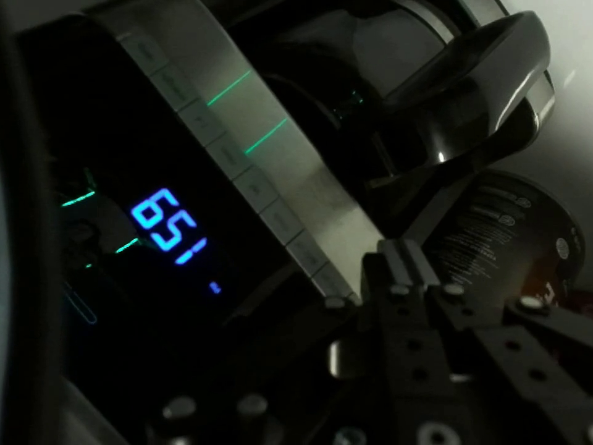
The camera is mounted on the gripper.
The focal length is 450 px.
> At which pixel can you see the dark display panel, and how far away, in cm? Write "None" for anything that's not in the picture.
(167, 155), 17.4 cm
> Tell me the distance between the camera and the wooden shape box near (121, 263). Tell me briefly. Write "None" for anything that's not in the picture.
None
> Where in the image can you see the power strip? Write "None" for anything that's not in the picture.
None
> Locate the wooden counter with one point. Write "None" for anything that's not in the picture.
None
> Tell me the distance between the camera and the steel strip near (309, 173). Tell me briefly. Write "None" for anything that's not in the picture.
The depth of the steel strip near (309, 173) is 21.0 cm.
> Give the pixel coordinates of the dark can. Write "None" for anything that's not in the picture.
(494, 247)
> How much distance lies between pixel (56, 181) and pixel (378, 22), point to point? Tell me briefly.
Pixel (56, 181) and pixel (378, 22) sit about 23.0 cm from each other.
